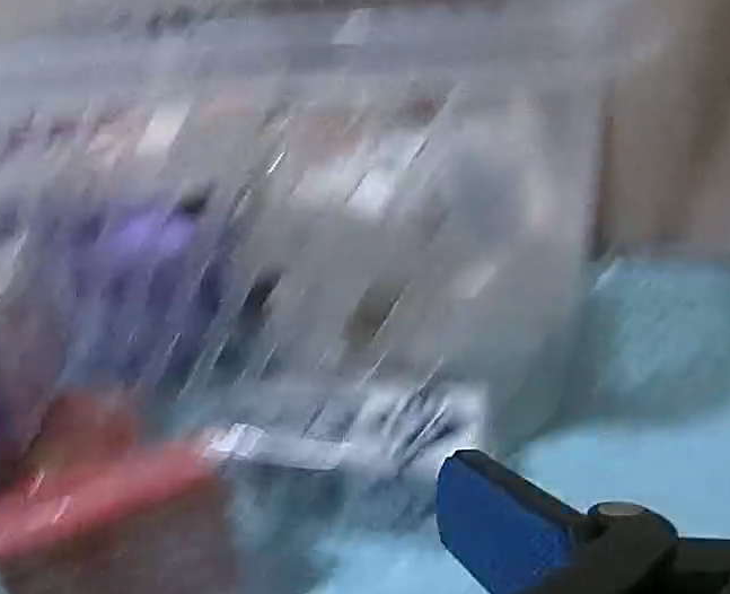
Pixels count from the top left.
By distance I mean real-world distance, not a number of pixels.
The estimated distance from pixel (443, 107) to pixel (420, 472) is 3 inches.
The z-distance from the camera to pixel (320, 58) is 7 inches.
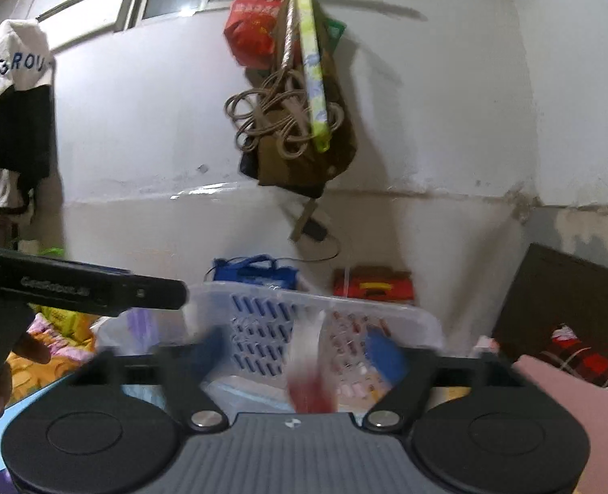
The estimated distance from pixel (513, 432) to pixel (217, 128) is 39 inches.
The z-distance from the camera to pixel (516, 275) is 36 inches.
